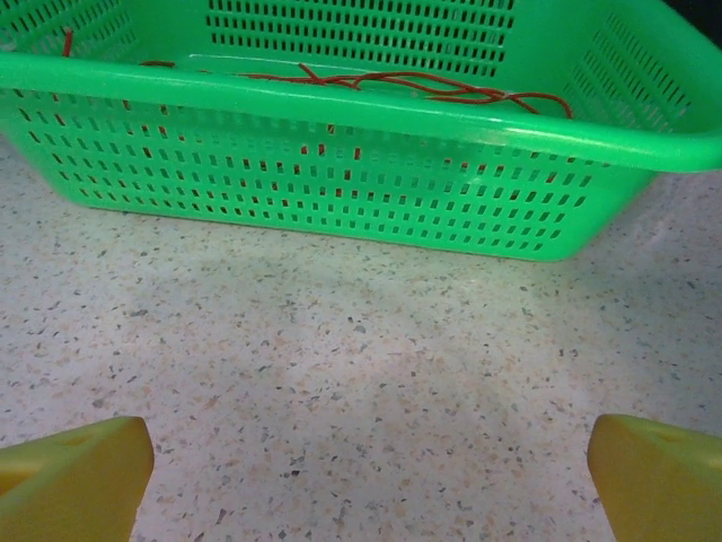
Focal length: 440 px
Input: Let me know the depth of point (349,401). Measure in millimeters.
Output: 180 mm, roughly.
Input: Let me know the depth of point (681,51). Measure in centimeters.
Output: It's about 21.9 cm away.
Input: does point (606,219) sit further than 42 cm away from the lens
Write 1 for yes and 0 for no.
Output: 0
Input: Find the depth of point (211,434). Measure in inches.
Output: Maybe 6.6 in.
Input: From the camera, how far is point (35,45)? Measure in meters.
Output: About 0.241 m.
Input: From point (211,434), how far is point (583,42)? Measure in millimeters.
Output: That's roughly 342 mm.
